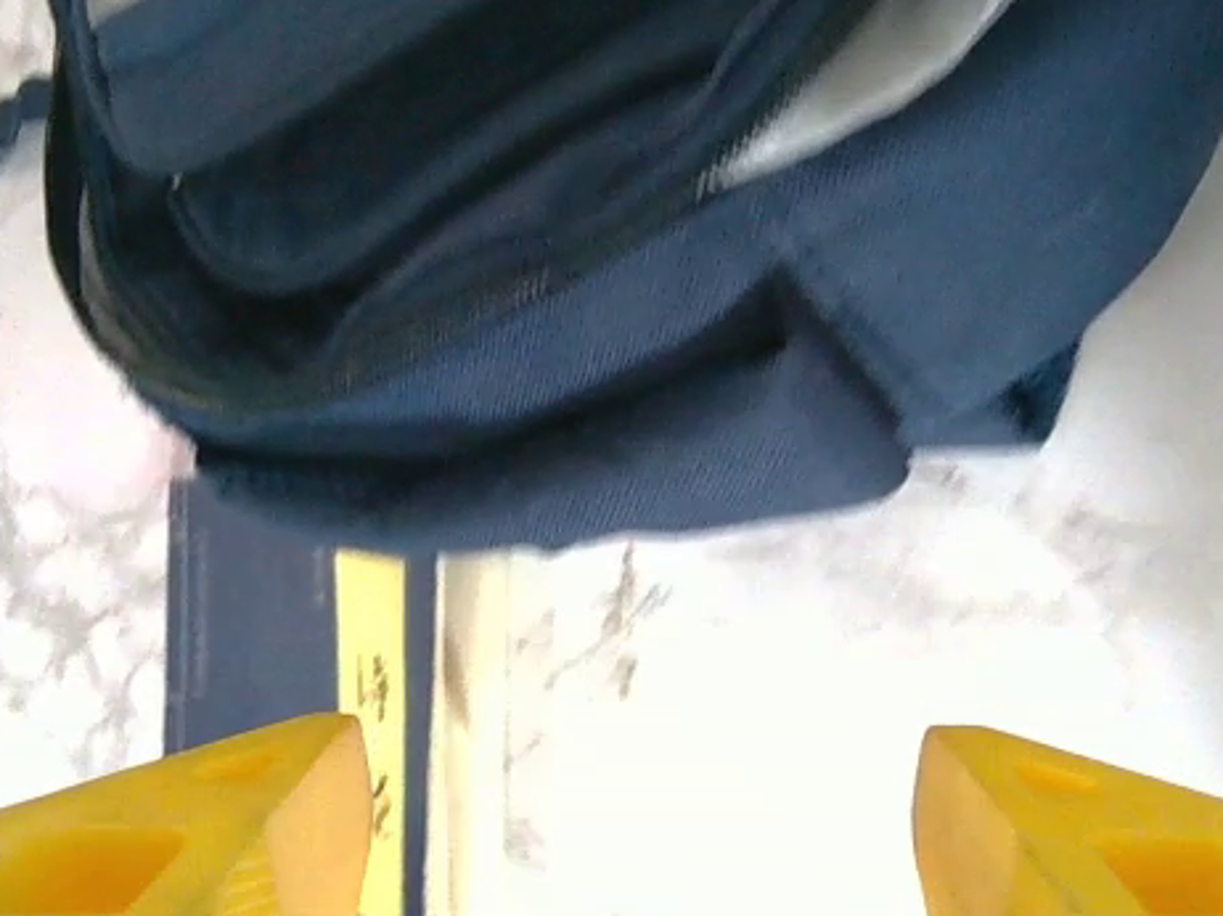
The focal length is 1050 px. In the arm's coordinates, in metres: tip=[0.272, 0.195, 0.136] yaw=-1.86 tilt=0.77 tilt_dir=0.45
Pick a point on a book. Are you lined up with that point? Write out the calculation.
Book: at (292, 655)
Spot straight below the gripper: (1002, 625)
Error right in the picture ≈ -0.186 m
Error up in the picture ≈ -0.021 m
Picture right, in the arm's axes = (cos(yaw), sin(yaw)) = (cos(-1.86), sin(-1.86)) = (-0.285, -0.958)
Picture up, in the arm's axes = (-sin(yaw), cos(yaw)) = (0.958, -0.285)
Move = error right · picture right + error up · picture up = -0.186 · (-0.285, -0.958) + (-0.021) · (0.958, -0.285) = (0.033, 0.184) m
Goal = tip + move = (0.272, 0.195) + (0.033, 0.184) = (0.305, 0.379) m
Distance to move = √(0.033² + 0.184²) = 0.187 m
Lined up (within 0.02 m)? 0.187 ≥ 0.02, so no
